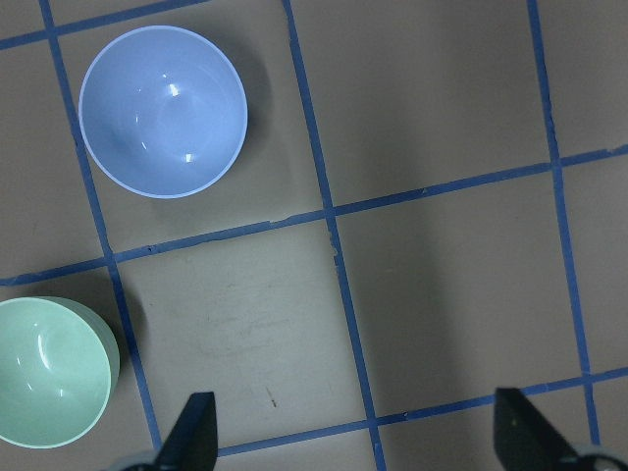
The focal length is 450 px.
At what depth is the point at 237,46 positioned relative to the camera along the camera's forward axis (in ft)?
1.52

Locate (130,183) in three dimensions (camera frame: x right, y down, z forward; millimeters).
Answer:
(-170, -49, 416)

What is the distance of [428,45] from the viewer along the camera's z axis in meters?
0.46

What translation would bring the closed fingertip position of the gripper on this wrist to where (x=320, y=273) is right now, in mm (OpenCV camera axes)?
(-8, -19, 328)

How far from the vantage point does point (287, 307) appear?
0.49 meters

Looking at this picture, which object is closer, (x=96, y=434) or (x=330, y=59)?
(x=330, y=59)

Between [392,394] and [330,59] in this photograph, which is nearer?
[330,59]

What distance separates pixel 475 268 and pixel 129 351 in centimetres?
38.7

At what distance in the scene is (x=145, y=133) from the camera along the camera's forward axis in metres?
0.46

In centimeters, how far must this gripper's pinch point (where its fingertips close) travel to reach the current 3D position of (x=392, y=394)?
36.7

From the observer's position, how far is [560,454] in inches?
4.30

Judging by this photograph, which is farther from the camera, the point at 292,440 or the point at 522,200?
the point at 292,440

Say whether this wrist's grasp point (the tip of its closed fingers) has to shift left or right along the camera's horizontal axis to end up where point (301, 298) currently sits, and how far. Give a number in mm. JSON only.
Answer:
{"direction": "left", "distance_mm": 29}

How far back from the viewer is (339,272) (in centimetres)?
48.8

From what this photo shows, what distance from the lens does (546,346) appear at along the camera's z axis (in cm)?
49.2

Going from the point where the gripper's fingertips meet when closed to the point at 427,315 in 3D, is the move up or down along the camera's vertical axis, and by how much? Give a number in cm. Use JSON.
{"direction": "down", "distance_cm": 2.7}

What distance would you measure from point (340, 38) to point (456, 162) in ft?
0.57

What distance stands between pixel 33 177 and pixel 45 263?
93 millimetres

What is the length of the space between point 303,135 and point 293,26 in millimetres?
109

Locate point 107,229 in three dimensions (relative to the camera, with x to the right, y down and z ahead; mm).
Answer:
(-224, -9, 487)

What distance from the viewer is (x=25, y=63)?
1.543 ft

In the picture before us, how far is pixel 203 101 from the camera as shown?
0.46 metres

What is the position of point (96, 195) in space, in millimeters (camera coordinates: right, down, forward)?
(-234, -44, 484)

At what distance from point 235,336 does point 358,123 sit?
263 millimetres

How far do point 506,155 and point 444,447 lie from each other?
0.33 metres
